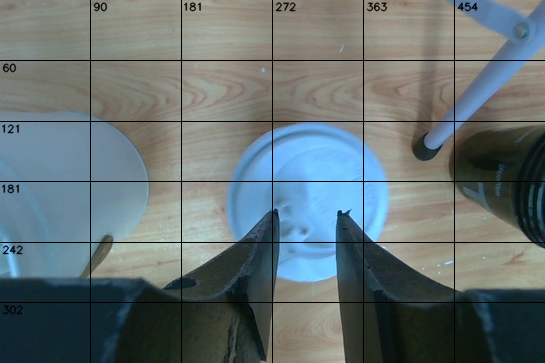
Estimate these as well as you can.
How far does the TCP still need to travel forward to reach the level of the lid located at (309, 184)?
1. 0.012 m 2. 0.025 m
2
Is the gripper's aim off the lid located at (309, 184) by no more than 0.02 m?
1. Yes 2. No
1
